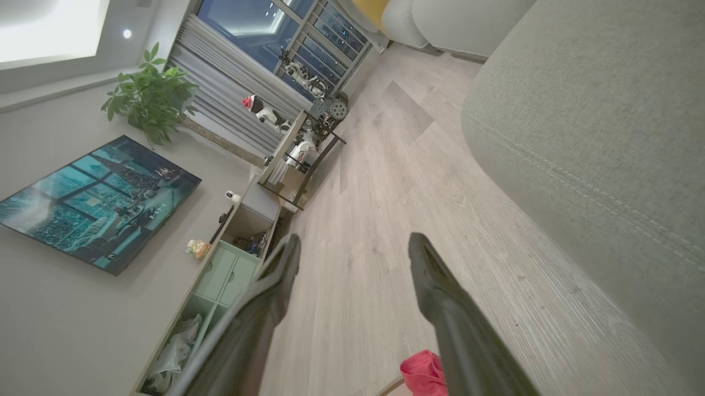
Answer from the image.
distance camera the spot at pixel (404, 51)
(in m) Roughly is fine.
2.4 metres.

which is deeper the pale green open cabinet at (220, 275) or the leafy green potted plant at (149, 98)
The leafy green potted plant.

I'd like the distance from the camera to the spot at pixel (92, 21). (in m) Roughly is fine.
2.6 metres.

